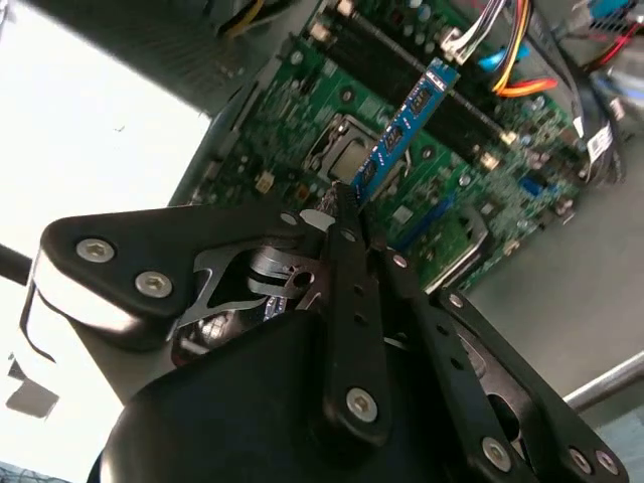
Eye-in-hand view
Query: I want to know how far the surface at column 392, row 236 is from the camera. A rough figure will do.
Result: 346 mm
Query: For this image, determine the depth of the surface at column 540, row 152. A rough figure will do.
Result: 293 mm
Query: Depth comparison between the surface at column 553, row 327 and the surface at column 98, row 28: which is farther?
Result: the surface at column 553, row 327
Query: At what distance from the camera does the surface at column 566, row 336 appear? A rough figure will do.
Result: 266 mm
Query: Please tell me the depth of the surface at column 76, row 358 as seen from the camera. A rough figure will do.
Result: 72 mm
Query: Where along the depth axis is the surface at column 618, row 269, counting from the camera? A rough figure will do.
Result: 260 mm
